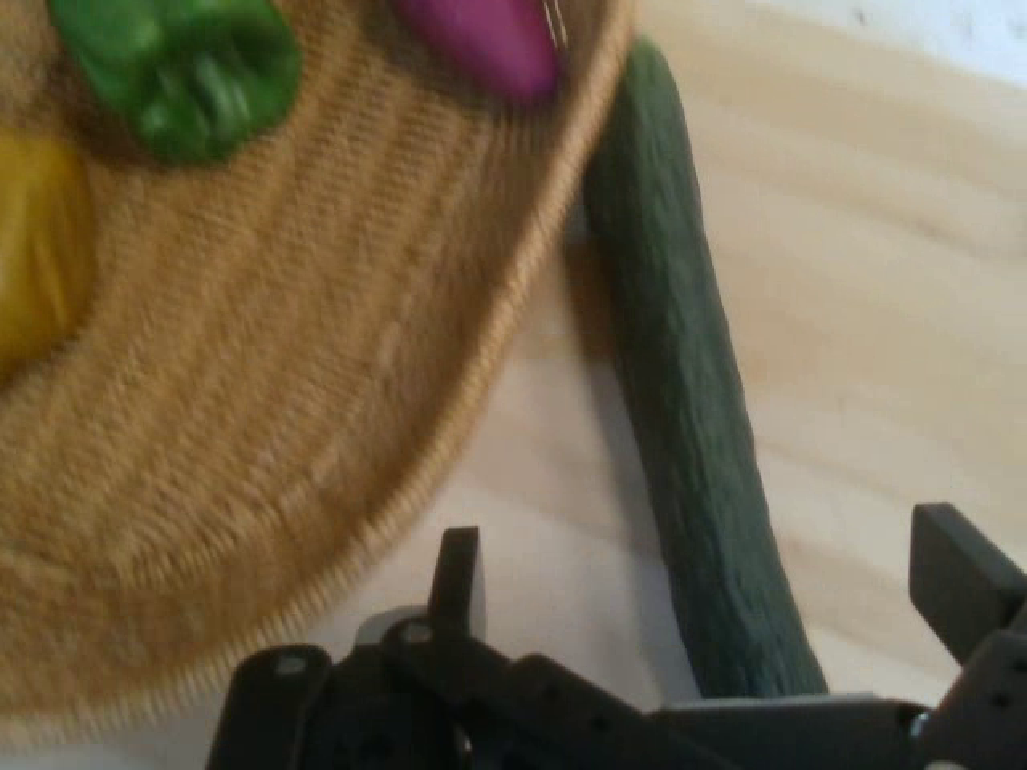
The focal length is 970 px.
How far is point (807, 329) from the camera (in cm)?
32.4
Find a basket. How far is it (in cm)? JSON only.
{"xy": [321, 401], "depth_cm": 31.7}
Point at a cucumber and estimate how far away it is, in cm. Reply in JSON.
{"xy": [681, 385], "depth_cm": 28.9}
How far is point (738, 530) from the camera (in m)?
0.278
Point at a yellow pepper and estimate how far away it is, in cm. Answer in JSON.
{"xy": [31, 259], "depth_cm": 29.8}
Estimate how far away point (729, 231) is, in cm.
33.4
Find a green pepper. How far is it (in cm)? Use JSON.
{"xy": [185, 64], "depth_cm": 31.0}
